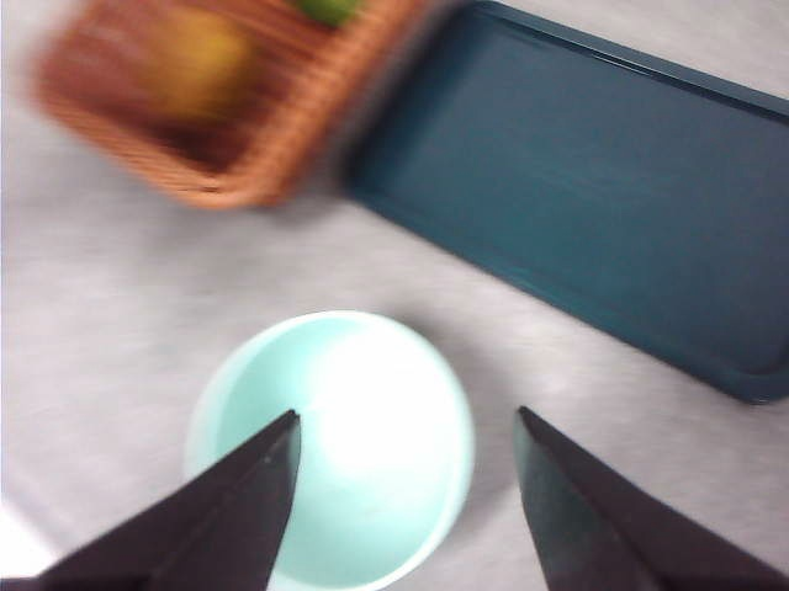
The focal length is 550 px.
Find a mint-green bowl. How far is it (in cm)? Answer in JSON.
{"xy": [331, 450], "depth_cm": 29.0}
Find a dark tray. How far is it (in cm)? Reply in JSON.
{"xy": [592, 185], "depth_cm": 30.9}
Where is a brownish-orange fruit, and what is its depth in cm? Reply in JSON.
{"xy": [199, 63], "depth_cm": 32.3}
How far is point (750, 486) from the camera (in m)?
0.25
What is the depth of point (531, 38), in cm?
34.8
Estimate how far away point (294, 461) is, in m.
0.12
